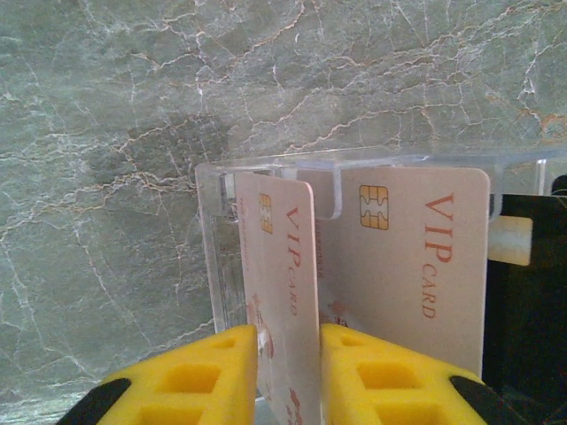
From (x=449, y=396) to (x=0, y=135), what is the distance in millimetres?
136

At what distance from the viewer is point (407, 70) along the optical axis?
5.47 inches

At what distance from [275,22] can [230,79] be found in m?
0.03

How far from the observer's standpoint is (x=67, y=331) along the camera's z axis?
0.396 ft

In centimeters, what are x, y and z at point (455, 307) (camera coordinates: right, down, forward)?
(3.9, 2.2, 7.9)

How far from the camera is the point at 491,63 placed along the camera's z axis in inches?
5.89

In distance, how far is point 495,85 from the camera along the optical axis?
152 mm

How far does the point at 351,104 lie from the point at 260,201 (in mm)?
61

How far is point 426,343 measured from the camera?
0.09m

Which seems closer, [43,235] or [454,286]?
[454,286]

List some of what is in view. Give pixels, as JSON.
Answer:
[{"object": "clear plastic stand", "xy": [210, 249]}]

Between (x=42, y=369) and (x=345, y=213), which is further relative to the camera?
(x=42, y=369)

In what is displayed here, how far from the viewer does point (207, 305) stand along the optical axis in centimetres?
13.3

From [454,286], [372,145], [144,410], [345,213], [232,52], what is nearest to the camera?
[144,410]

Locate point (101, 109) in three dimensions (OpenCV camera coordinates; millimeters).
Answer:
(-60, -33, 111)

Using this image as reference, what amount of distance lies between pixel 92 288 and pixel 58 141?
51mm

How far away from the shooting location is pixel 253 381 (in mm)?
86

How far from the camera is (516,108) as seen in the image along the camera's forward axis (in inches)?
6.21
